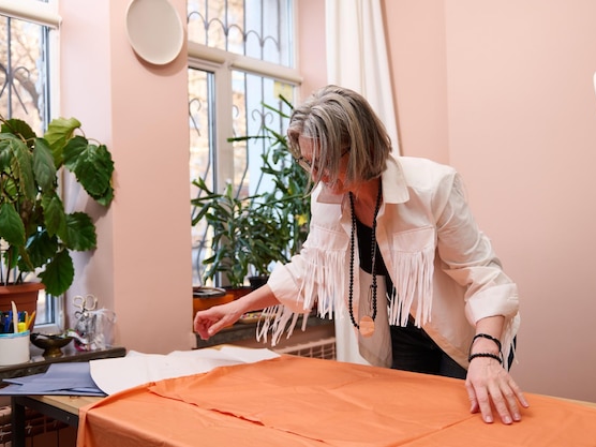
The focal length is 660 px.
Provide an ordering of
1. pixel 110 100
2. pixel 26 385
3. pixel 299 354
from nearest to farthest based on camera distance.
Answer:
1. pixel 26 385
2. pixel 110 100
3. pixel 299 354

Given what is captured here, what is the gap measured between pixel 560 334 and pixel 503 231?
42cm

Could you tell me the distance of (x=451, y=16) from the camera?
2.55 m

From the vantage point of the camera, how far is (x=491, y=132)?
97.5 inches

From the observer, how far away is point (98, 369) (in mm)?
1597

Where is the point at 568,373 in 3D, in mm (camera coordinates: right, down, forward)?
(938, 520, 2292)

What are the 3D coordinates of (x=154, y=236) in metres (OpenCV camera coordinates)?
(-0.51, 0.05, 2.31)

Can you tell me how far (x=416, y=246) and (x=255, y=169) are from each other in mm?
1798

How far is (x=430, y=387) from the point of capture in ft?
4.56

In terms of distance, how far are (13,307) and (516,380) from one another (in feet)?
5.76

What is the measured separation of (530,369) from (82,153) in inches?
68.3

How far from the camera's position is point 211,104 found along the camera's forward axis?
2999mm

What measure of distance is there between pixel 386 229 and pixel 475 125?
114 cm

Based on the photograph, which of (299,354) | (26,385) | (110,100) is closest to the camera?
(26,385)

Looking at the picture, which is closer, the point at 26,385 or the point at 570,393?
the point at 26,385

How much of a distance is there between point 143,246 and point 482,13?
1523 mm

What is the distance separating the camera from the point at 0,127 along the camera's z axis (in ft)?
6.97

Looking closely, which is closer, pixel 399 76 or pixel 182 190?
pixel 182 190

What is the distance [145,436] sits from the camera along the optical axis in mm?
1140

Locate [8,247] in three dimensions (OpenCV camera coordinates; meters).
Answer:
(-0.98, 0.08, 2.19)

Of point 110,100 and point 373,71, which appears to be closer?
point 110,100

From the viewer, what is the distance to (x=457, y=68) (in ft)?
8.40

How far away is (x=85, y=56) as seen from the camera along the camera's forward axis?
2273 millimetres
